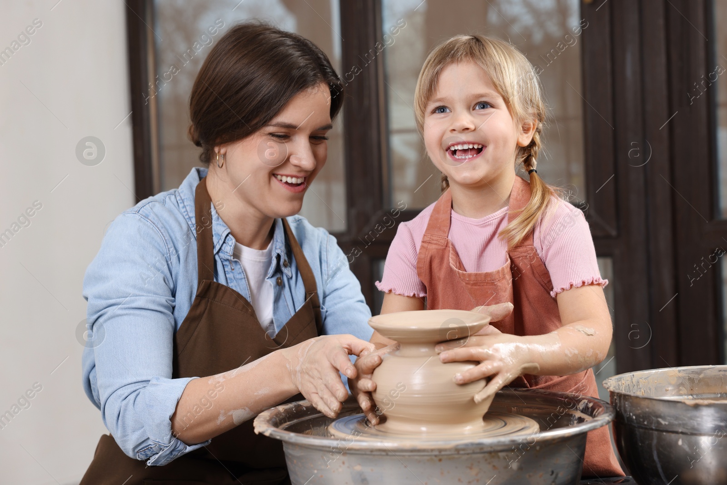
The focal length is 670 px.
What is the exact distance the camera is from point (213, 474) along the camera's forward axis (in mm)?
1462

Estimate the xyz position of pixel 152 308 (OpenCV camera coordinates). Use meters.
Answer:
(-0.44, 0.14, 1.39)

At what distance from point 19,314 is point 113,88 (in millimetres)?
1239

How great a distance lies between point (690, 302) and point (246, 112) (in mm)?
1922

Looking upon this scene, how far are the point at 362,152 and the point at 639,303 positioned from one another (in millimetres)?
1355

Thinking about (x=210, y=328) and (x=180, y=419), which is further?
(x=210, y=328)

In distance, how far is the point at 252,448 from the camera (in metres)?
1.50

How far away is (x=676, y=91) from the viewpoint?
255 centimetres

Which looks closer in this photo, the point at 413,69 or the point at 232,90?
the point at 232,90

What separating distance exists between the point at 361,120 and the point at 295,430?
82.0 inches

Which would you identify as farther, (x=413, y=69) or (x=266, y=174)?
(x=413, y=69)

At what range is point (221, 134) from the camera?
1.61 metres

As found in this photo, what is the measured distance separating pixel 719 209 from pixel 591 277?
1.61 metres

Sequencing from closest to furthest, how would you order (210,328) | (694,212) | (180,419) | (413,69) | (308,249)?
(180,419) < (210,328) < (308,249) < (694,212) < (413,69)

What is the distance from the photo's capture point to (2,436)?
268cm

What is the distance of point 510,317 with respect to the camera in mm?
1379

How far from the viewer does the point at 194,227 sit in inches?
62.6

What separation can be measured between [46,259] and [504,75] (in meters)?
2.29

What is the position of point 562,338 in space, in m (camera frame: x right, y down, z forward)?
(0.33, 0.16, 1.09)

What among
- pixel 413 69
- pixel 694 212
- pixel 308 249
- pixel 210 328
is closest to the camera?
pixel 210 328

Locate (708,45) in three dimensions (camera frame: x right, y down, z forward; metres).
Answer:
(1.29, -0.74, 2.50)

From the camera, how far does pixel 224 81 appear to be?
1.57 metres

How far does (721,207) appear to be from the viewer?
2.54m
